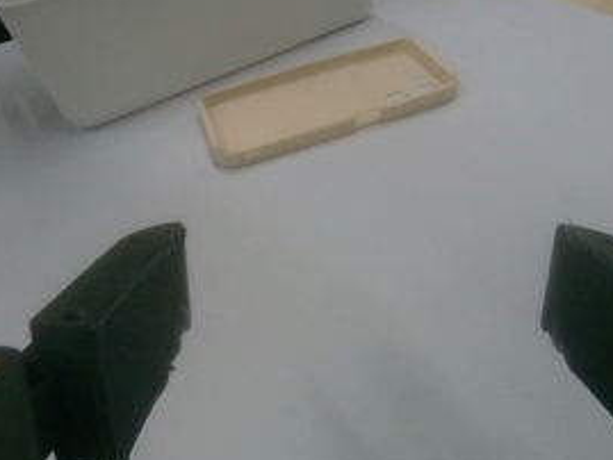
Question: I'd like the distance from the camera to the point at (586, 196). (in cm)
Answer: About 25.0 cm.

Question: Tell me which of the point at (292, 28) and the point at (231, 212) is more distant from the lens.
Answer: That would be the point at (292, 28).

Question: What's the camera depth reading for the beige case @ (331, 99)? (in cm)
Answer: The camera is 34.0 cm from the beige case @ (331, 99).

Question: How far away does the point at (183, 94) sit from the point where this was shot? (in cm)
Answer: The camera is 37.0 cm from the point at (183, 94).

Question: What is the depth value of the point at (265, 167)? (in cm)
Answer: I'd estimate 30.1 cm.

